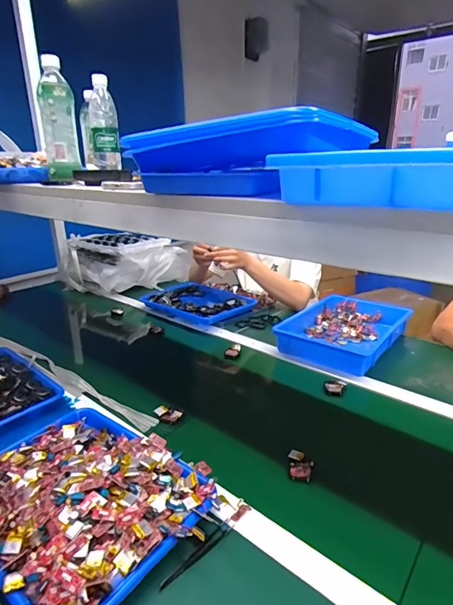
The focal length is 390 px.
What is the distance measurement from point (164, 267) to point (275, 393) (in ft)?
1.995

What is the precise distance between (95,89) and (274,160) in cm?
68.4

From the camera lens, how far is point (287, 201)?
36.0 cm

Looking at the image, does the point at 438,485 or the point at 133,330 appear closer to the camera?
the point at 438,485

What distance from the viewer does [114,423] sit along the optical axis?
0.671 metres

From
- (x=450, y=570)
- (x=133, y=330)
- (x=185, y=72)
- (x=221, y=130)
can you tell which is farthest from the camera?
(x=185, y=72)

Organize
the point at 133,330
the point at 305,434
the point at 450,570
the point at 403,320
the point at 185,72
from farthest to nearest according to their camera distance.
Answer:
the point at 185,72 > the point at 133,330 > the point at 305,434 > the point at 403,320 > the point at 450,570

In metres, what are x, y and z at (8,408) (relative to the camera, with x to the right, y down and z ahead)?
(-0.396, 0.192, 0.710)

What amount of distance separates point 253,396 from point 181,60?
188.9 cm

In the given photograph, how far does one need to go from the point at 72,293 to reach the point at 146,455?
104.6 centimetres

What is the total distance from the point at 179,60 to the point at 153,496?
2.222 metres

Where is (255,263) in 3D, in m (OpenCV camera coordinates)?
(0.087, -0.114, 1.152)

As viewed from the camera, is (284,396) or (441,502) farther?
(284,396)

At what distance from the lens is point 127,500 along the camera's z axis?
475 mm

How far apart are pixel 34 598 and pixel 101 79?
912 mm

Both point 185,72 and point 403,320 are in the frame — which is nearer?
point 403,320

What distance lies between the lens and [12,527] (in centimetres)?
46.1

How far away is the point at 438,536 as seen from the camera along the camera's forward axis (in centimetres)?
104.8

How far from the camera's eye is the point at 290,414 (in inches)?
51.95

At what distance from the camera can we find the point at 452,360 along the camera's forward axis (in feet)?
3.020

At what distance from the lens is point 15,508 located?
18.65 inches

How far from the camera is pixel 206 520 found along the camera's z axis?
0.496m

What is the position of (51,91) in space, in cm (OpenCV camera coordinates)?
(-29.9, -35.9, 66.5)
